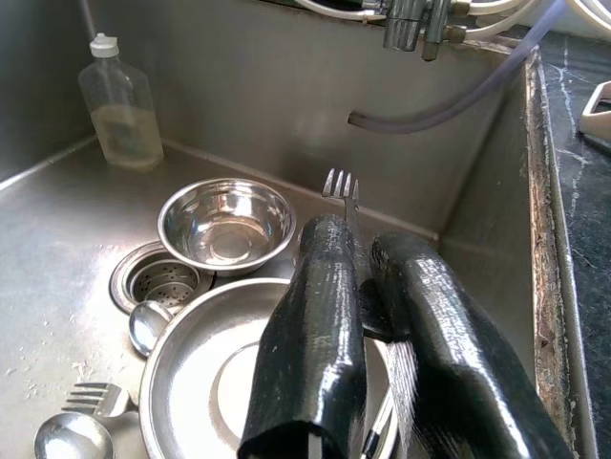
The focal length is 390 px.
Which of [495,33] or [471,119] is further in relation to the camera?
[471,119]

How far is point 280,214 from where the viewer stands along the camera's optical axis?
1.439ft

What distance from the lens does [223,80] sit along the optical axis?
1.540 feet

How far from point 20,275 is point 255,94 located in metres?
0.32

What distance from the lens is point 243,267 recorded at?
0.38 meters

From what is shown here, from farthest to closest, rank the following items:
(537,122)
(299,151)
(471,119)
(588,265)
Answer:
(299,151)
(471,119)
(537,122)
(588,265)

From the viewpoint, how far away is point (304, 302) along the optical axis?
0.205ft

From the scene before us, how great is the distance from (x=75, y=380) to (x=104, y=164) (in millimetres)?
311

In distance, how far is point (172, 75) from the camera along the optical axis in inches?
19.57

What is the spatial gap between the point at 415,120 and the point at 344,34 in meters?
0.11

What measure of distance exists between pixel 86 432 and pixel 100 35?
0.40 m

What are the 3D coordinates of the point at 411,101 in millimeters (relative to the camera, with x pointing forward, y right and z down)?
(384, 103, -124)

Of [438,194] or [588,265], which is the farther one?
[438,194]

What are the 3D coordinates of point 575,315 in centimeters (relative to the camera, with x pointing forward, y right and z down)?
(11.1, 7.6, 2.5)

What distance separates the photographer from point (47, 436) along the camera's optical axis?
0.909ft

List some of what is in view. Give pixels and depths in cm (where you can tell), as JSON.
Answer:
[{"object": "large steel plate", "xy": [205, 378], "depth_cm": 32.4}, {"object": "spoon", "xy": [68, 437], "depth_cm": 27.9}, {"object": "metal fork", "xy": [342, 183]}]

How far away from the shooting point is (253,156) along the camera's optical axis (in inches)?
20.54

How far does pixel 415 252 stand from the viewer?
78mm
